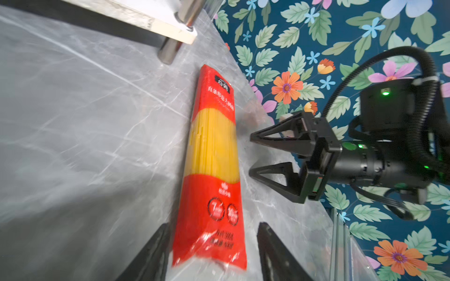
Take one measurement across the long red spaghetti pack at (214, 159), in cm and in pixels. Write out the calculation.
Physical span ≈ 26.5 cm
Endpoints: (209, 258), (219, 74)
Apparent span = √((219 - 209)² + (258 - 74)²) = 184 px
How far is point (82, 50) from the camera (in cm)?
17.9
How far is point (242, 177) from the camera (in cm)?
26.1
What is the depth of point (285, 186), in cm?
24.3
